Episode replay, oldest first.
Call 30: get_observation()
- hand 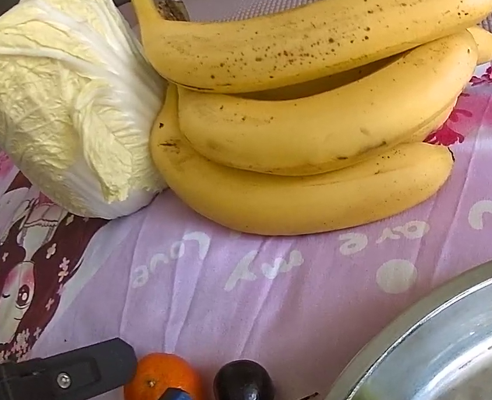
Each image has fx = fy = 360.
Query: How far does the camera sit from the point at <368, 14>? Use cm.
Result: 13.9 centimeters
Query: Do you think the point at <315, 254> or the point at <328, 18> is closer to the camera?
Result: the point at <328, 18>
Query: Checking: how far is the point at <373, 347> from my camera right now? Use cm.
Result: 11.3 centimeters
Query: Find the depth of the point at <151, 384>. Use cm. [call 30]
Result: 14.4 centimeters
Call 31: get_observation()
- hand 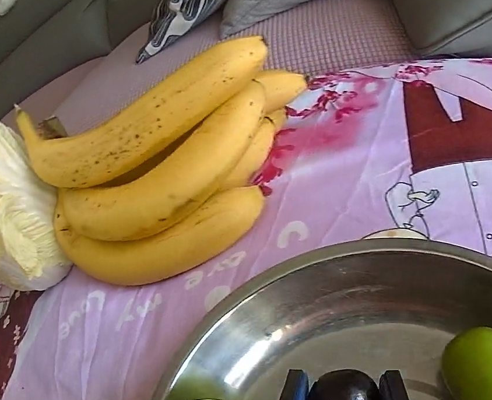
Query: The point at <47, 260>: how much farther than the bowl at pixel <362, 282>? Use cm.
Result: 10.3 centimeters
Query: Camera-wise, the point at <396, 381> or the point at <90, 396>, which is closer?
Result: the point at <396, 381>
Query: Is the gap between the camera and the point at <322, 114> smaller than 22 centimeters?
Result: no
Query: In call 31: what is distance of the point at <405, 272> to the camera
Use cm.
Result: 15.8 centimeters
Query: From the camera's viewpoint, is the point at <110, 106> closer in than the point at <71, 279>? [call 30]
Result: yes
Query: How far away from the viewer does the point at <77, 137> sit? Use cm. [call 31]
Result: 22.8 centimeters
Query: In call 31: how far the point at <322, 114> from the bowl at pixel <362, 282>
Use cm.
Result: 17.6 centimeters
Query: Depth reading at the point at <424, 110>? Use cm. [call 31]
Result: 26.0 centimeters
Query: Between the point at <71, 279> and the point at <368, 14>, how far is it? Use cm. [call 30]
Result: 25.8 centimeters
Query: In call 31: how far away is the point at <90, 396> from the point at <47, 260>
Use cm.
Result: 11.8 centimeters
